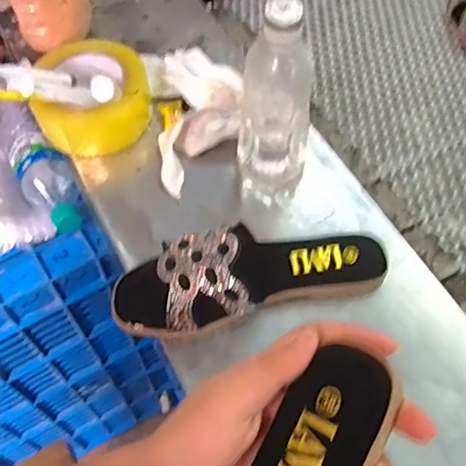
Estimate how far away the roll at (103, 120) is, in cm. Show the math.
Opposite edges: (27, 101), (152, 101)
Physical size ≈ 13.4 cm
Apparent size = 152 - 27 = 125 px
Focal length ≈ 530 px
Depth = focal length * physical size / apparent size = 530 * 13.4 / 125 = 56.8 cm
